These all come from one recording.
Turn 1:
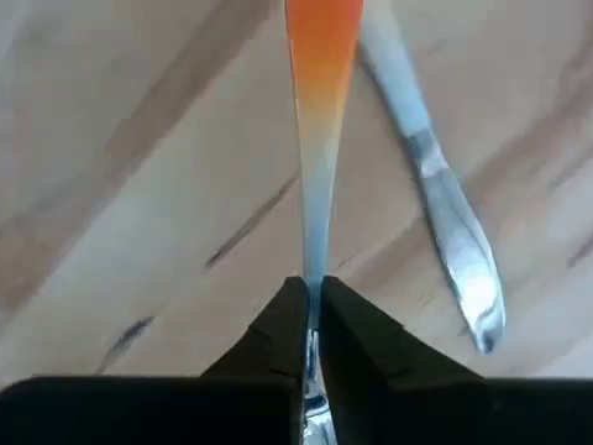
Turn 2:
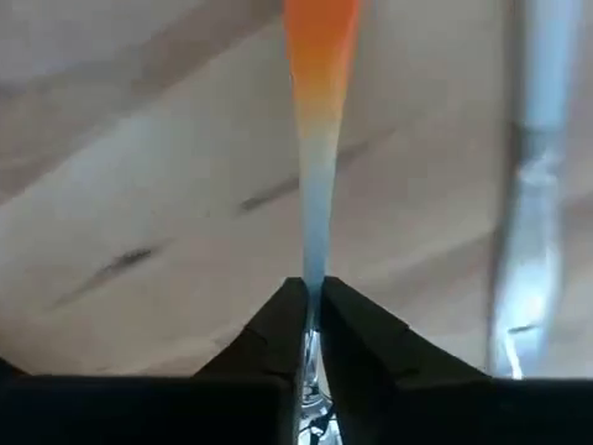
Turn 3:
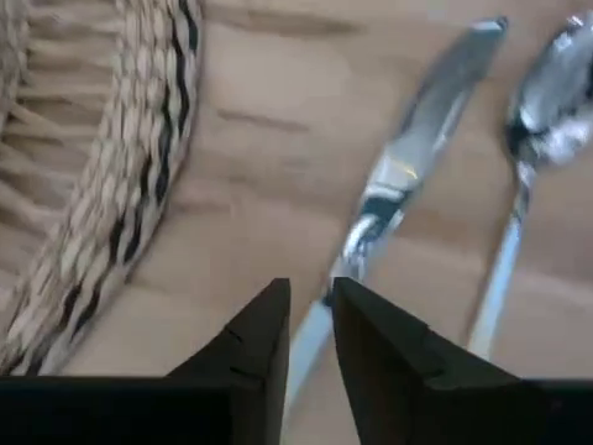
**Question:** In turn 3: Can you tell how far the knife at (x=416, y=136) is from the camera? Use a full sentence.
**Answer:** Seen from the camera, the knife at (x=416, y=136) lies at a depth of 6 inches.

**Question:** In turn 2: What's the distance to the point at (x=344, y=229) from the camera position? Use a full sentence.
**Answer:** The depth of the point at (x=344, y=229) is 5 inches.

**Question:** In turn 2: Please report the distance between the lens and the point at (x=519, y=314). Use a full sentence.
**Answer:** As far as I can tell, the point at (x=519, y=314) is 6 inches from the camera.

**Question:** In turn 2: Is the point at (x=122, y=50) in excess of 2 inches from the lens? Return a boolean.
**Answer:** True

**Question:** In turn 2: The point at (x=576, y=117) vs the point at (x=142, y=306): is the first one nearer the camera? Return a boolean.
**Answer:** True

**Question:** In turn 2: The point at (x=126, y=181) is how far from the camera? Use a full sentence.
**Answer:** The depth of the point at (x=126, y=181) is 4 inches.

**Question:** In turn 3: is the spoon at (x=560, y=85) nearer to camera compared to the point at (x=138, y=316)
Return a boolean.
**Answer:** False

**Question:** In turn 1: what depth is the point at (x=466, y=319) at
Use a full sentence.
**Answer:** The depth of the point at (x=466, y=319) is 7 inches.

